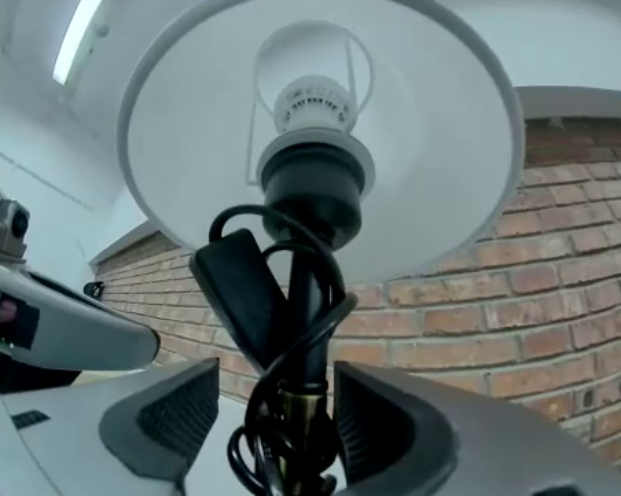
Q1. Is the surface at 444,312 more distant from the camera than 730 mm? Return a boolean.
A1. false

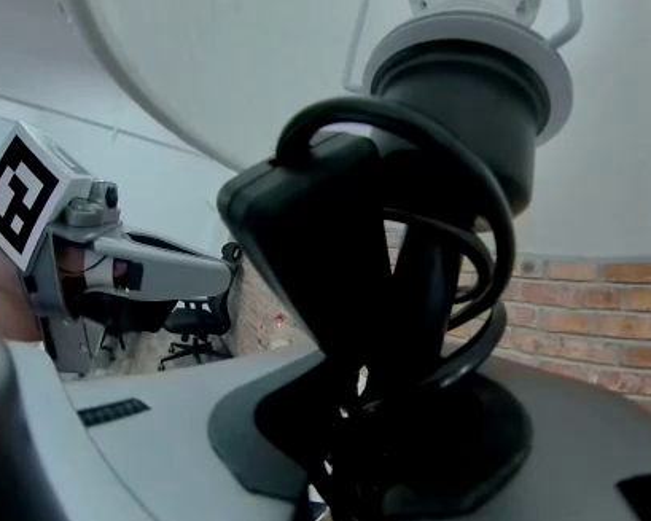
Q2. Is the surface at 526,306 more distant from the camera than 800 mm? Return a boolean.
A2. false

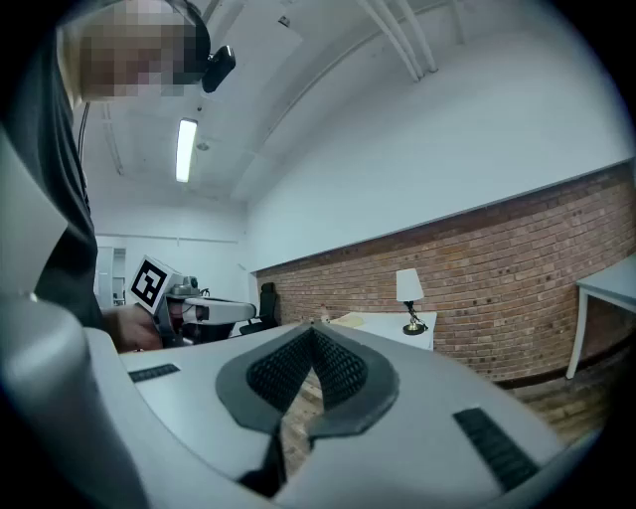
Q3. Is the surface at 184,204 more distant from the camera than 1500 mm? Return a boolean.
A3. true

